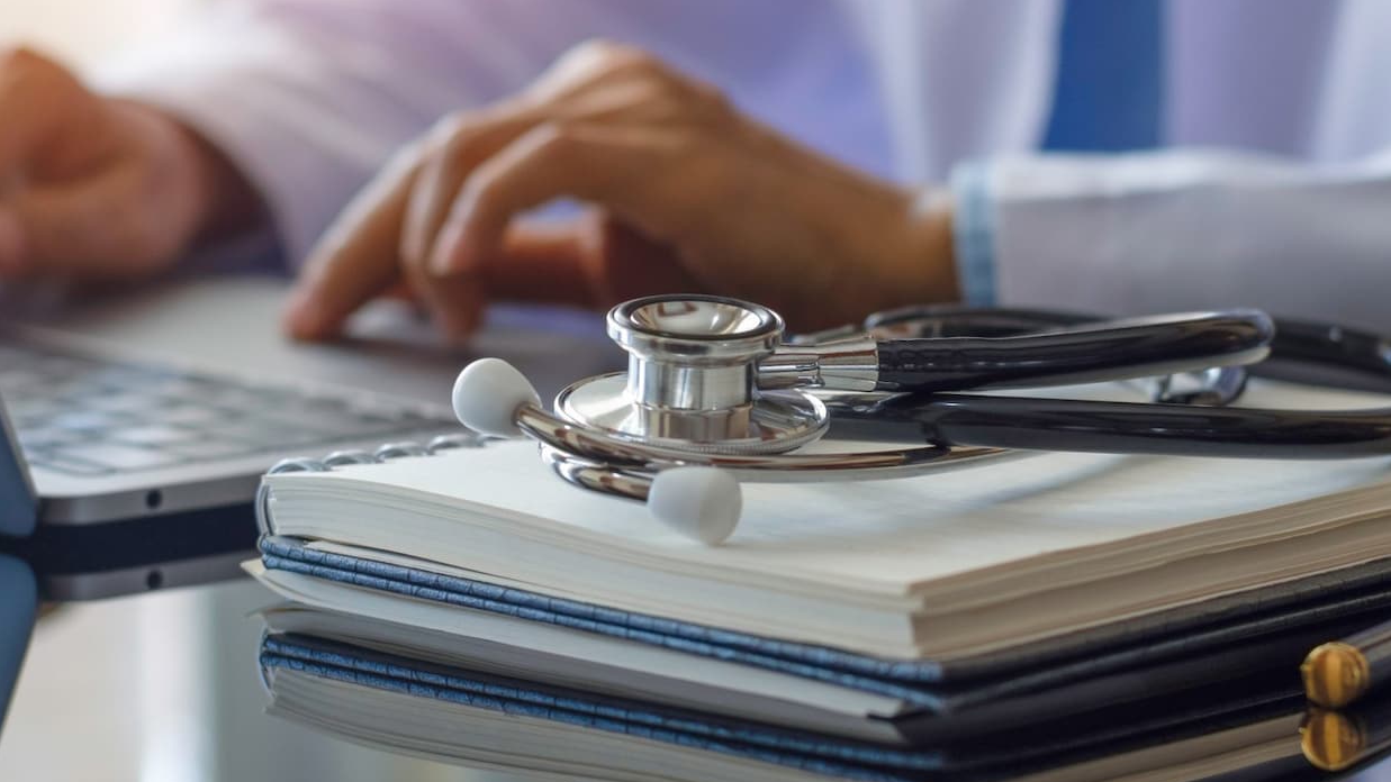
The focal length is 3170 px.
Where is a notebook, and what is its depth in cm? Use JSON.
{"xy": [893, 684], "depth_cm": 42.9}
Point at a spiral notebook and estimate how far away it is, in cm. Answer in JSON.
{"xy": [964, 539], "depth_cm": 45.2}
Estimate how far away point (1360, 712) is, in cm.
46.0
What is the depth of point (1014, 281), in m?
0.796
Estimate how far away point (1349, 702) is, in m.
0.462
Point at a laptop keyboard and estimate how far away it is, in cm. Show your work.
Pixel: (186, 415)
Edges: (6, 401), (471, 438)
Size in pixels = sqrt((471 - 6)^2 + (438 - 401)^2) = 466 px
True size ≈ 9.9 cm
Depth = focal length * true size / size in pixels = 3170 * 9.9 / 466 = 67.3 cm
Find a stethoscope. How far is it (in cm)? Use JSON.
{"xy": [936, 399], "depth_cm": 49.3}
